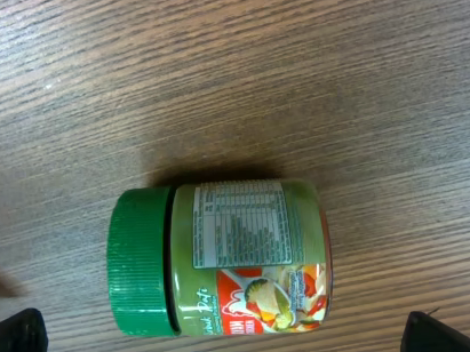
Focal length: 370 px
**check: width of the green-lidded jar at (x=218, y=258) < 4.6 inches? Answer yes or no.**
yes

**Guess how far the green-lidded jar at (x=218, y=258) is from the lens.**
Around 13.5 centimetres.

